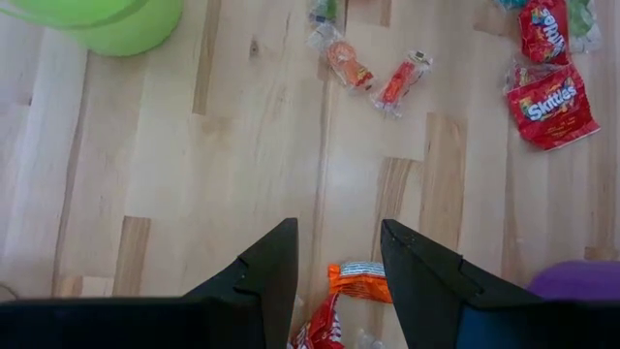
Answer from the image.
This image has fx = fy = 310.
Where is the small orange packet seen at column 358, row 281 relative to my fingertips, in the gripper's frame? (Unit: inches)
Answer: Right: 1.1 inches, then down: 4.7 inches, then forward: 4.9 inches.
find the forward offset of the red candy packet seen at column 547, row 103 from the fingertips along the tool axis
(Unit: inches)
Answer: About 8.5 inches.
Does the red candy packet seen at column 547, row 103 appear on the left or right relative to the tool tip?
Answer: Right.
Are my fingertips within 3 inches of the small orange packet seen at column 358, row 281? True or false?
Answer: False.
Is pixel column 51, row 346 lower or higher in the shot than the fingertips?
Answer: Lower.
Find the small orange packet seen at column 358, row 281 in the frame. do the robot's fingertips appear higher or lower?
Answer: Higher.
